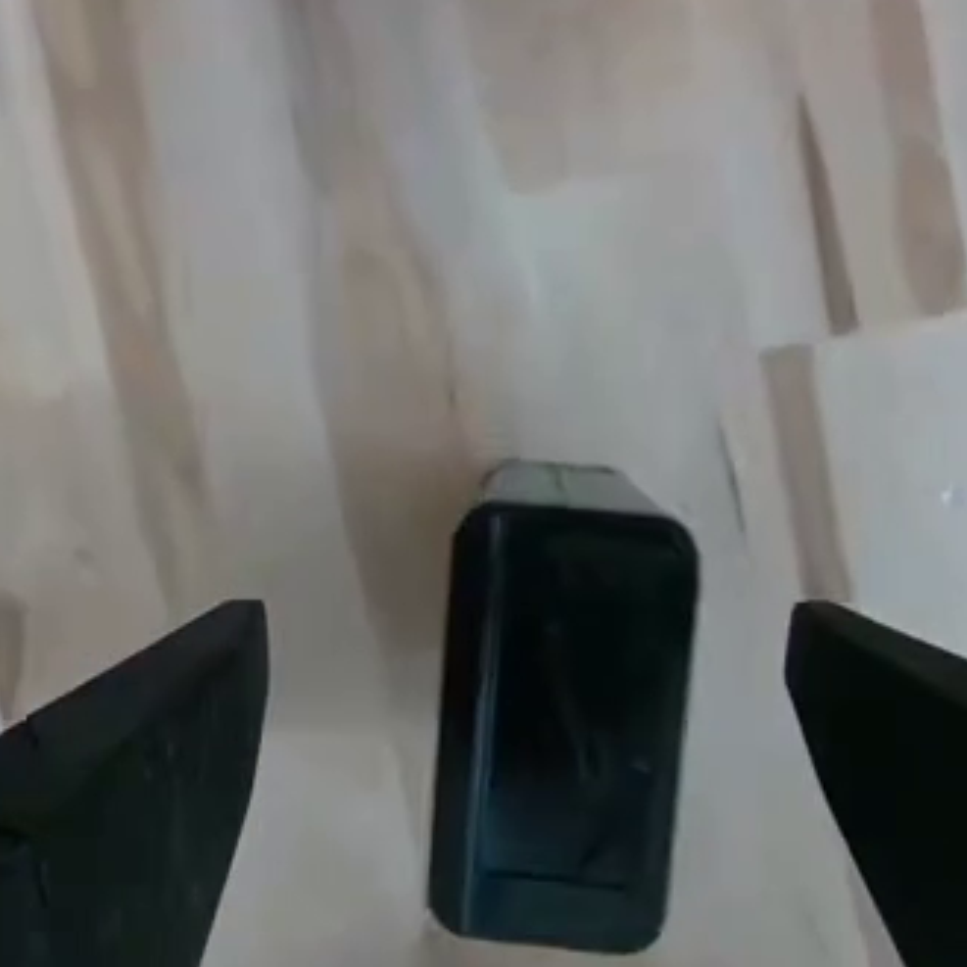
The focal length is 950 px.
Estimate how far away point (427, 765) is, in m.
0.206
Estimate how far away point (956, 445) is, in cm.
19.1
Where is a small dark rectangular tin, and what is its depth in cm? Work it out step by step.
Position in the image: (565, 701)
Edge pixels: (442, 697), (685, 717)
Size in the image = √((685 - 442)² + (717 - 697)²) = 244 px
Physical size ≈ 3.1 cm
Depth = focal length × physical size / size in the image = 950 × 3.1 / 244 = 12.1 cm
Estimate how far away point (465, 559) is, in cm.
12.2
